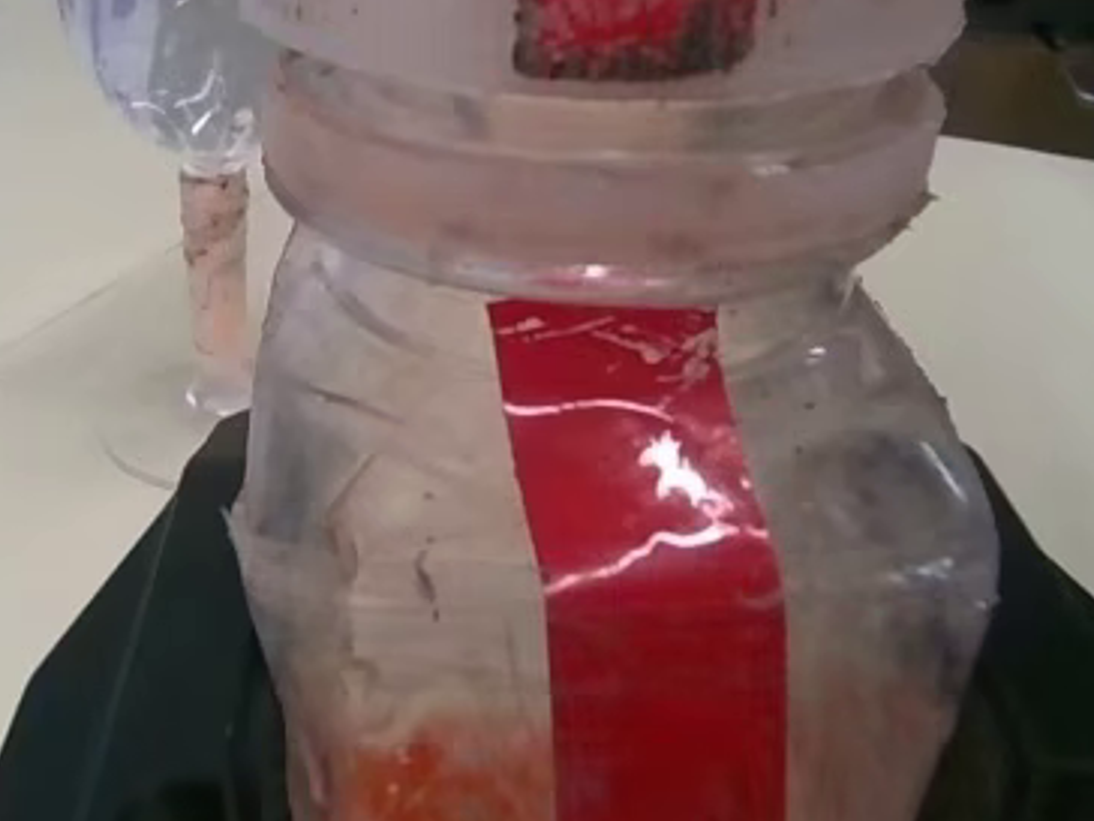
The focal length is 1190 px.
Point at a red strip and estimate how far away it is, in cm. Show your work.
Position in the image: (644, 512)
Edge pixels: (551, 672), (781, 646)
Apparent span = √((781 − 551)² + (672 − 646)²) = 231 px
Actual span ≈ 1.1 cm
Distance from the camera = focal length × actual span ÷ apparent span = 1190 × 1.1 ÷ 231 = 5.7 cm
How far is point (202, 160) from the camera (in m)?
0.285
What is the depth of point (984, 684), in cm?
6.2
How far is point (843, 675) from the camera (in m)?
0.059
